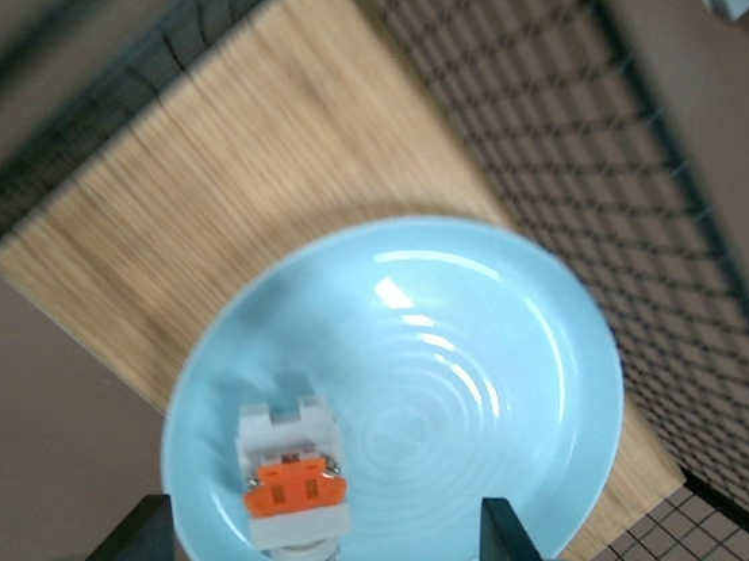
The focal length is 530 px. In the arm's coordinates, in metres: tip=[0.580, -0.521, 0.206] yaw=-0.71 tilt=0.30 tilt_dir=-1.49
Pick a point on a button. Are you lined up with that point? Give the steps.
Button: pixel (292, 492)
Spot straight below the gripper: (320, 502)
Gap right in the image ≈ -0.009 m
Gap up in the image ≈ 0.006 m
Image right, in the arm's axes = (cos(yaw), sin(yaw)) = (cos(-0.71), sin(-0.71)) = (0.758, -0.652)
Image up, in the arm's axes = (-sin(yaw), cos(yaw)) = (0.652, 0.758)
Move = gap right · image right + gap up · image up = -0.009 · (0.758, -0.652) + 0.006 · (0.652, 0.758) = (-0.003, 0.010) m
Target = tip + move = (0.580, -0.521) + (-0.003, 0.010) = (0.577, -0.511) m
Distance to move = √((-0.003)² + 0.010²) = 0.010 m
Lined up (within 0.02 m)? 0.010 < 0.02, so yes
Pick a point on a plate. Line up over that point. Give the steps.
Plate: pixel (464, 391)
Spot straight below the gripper: (320, 502)
Gap right in the image ≈ 0.066 m
Gap up in the image ≈ 0.018 m
Image right, in the arm's axes = (cos(yaw), sin(yaw)) = (cos(-0.71), sin(-0.71)) = (0.758, -0.652)
Image up, in the arm's axes = (-sin(yaw), cos(yaw)) = (0.652, 0.758)
Move = gap right · image right + gap up · image up = 0.066 · (0.758, -0.652) + 0.018 · (0.652, 0.758) = (0.062, -0.029) m
Target = tip + move = (0.580, -0.521) + (0.062, -0.029) = (0.642, -0.550) m
Distance to move = √(0.062² + (-0.029)²) = 0.068 m
Lined up before the move (within 0.02 m)? 0.068 ≥ 0.02, so no
